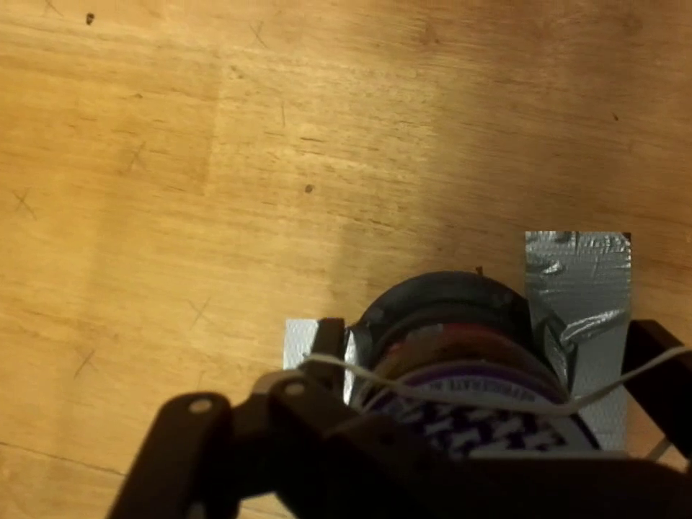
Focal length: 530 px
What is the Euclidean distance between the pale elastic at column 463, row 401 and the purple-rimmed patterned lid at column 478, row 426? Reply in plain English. About 0.007 meters apart.
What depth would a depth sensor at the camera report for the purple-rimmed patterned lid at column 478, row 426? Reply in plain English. About 0.122 meters from the camera.
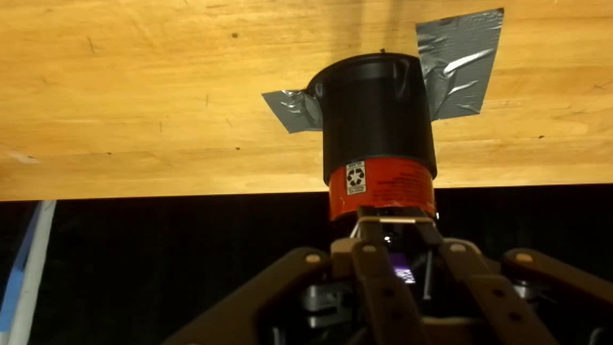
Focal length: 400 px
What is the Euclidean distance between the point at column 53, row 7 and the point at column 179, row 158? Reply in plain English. About 0.223 meters apart.
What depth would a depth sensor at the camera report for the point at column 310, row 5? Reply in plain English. About 0.211 meters from the camera.
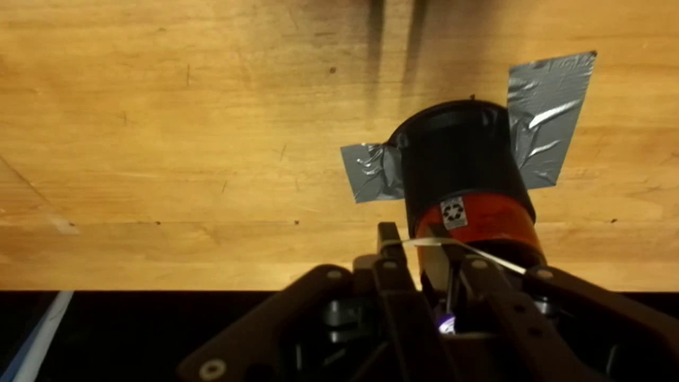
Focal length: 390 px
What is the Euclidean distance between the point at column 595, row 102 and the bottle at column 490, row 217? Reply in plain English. About 0.118 meters apart.
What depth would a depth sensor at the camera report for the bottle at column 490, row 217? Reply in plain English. About 0.218 meters from the camera.
